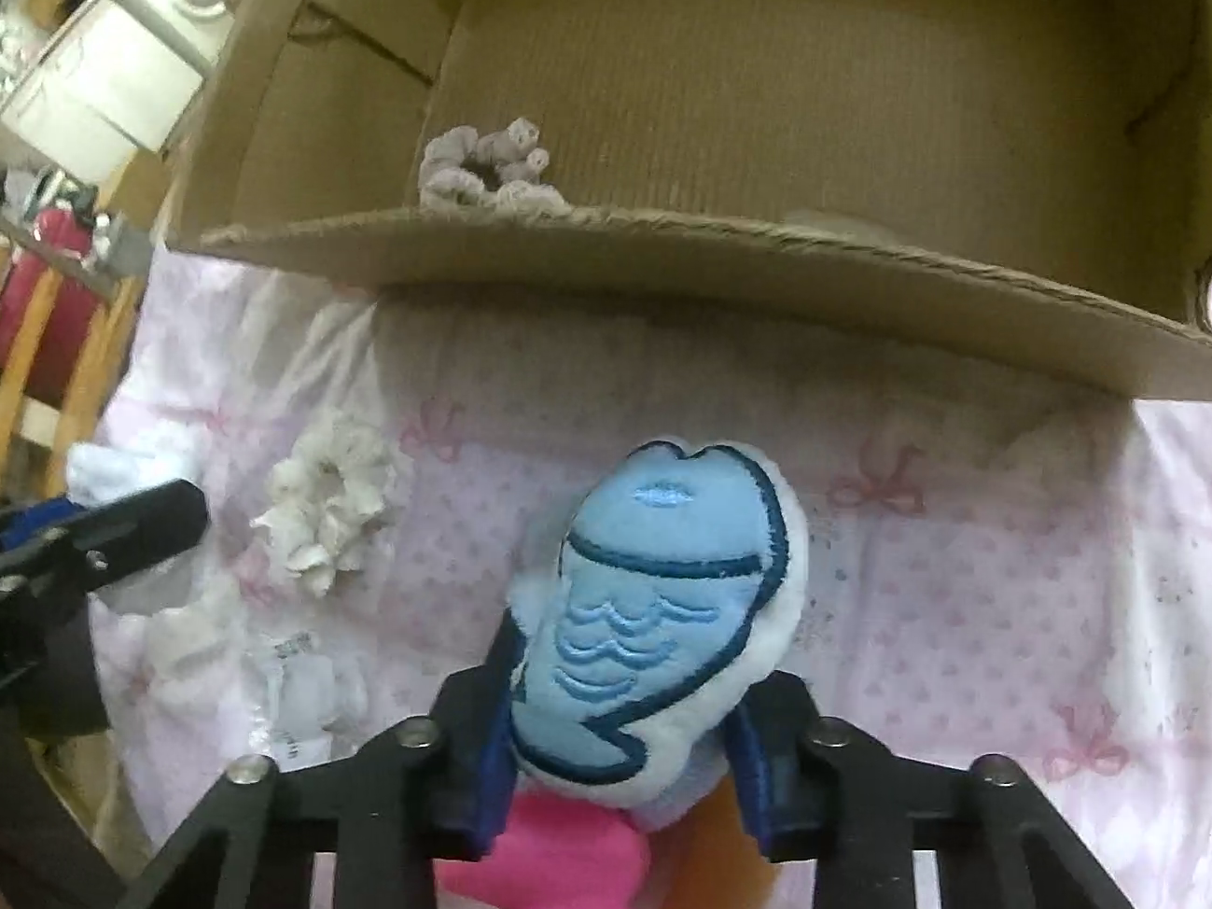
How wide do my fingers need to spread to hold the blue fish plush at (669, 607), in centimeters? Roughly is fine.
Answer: 4 cm
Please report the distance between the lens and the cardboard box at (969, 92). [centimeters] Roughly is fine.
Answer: 13 cm
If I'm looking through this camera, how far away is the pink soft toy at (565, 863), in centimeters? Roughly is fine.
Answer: 9 cm
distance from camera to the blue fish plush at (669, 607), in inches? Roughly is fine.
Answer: 3 in
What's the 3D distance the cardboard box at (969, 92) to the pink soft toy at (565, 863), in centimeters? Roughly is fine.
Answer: 24 cm
